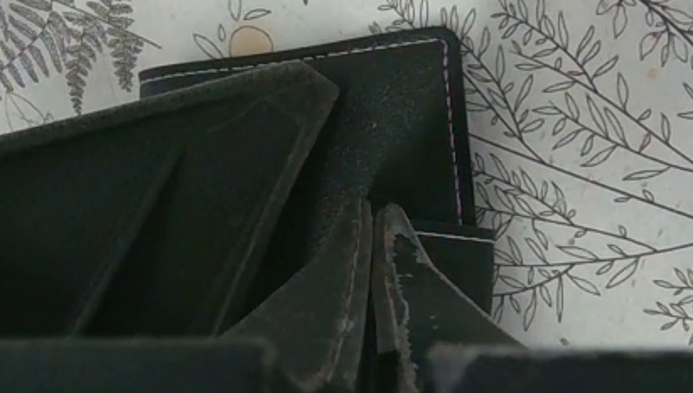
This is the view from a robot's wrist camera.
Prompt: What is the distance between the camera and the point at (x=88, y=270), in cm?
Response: Roughly 13.0 cm.

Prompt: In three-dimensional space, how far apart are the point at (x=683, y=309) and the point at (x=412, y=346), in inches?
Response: It comes to 3.8 in.

